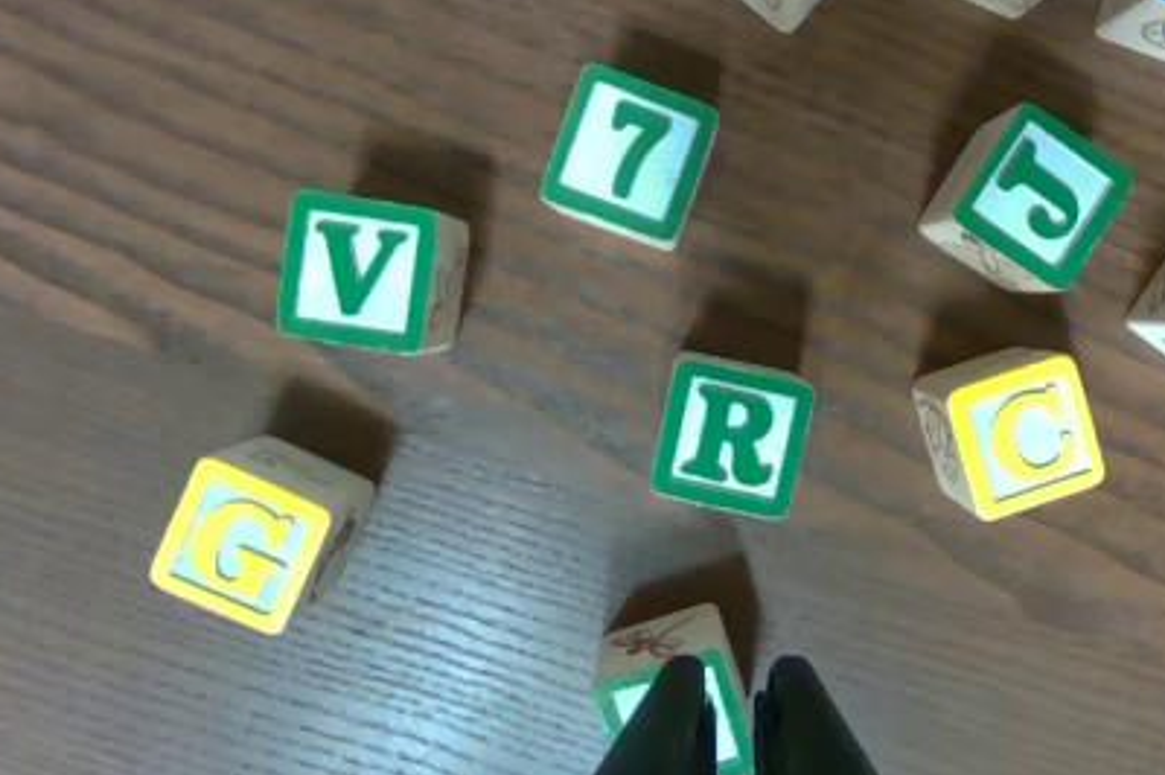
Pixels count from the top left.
Query: will need to grip the green-framed cube seen at [639, 132], how wide is it
Measure in millimeters. Just the number.
Result: 30
Query: How wide is the yellow block seen at [1020, 409] where the fingers would close on it, in millimeters? Just the number.
Result: 29
